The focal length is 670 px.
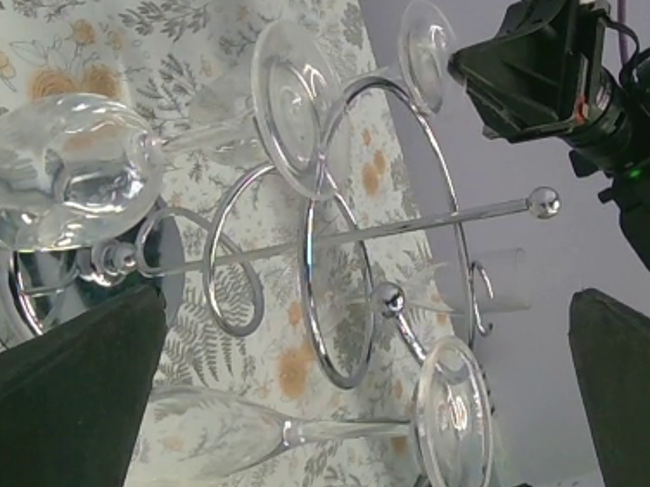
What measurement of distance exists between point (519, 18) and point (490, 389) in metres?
0.74

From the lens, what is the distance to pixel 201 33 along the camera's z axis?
584mm

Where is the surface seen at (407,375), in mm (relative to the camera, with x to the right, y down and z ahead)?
(101, 161, 825)

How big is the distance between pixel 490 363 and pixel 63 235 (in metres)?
0.84

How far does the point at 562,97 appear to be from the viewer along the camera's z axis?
0.41 meters

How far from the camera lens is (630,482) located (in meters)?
0.11

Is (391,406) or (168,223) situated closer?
(168,223)

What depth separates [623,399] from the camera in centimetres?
11.4

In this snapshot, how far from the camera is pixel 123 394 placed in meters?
0.13

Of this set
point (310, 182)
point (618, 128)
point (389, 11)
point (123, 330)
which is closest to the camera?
point (123, 330)

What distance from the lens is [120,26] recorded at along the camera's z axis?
19.98 inches

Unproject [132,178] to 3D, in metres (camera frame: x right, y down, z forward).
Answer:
(-0.086, -0.029, 0.308)

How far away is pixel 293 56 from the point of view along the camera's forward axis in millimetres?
251

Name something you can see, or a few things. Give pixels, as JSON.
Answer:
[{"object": "wine glass", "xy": [49, 182]}]

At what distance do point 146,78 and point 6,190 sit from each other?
24.6 cm

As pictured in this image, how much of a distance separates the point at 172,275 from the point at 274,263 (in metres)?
0.14

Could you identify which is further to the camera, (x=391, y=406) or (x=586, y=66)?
(x=391, y=406)

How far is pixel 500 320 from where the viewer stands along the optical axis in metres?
1.00
